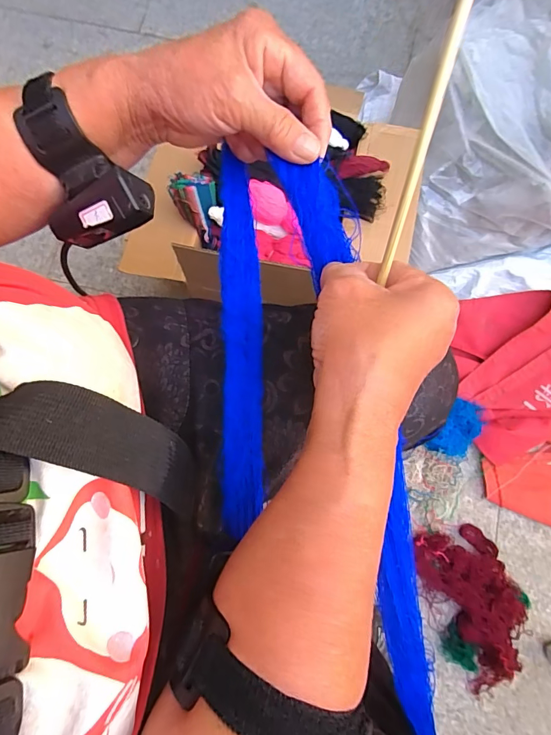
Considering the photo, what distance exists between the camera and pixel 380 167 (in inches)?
22.67

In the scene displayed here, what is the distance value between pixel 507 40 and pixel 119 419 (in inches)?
28.79

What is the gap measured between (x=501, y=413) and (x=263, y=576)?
0.662m

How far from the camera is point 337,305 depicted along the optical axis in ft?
0.647

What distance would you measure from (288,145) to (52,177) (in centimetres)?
15.6

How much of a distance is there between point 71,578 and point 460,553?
668 millimetres

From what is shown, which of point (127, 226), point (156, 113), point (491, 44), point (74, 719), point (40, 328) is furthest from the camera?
point (491, 44)

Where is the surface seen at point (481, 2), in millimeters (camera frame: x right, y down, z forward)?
(287, -509, 574)

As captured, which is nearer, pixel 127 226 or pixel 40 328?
pixel 40 328

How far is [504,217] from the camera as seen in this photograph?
0.629 meters

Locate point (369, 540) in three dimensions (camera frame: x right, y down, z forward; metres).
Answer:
(0.038, 0.070, 0.166)

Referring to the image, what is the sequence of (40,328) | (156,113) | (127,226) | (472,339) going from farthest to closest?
(472,339) → (127,226) → (156,113) → (40,328)

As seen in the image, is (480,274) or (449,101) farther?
(480,274)

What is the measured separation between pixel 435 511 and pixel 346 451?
0.633 meters

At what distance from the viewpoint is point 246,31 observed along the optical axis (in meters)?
0.229

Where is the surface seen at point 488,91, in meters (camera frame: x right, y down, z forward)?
(0.307, -0.397, 0.591)

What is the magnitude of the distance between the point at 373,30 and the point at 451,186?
0.556m

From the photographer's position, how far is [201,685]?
0.530ft

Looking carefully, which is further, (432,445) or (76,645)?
(432,445)

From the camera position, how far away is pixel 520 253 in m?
0.720

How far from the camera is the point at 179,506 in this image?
0.966 feet

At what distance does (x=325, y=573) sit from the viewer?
0.159m

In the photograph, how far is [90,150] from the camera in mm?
261
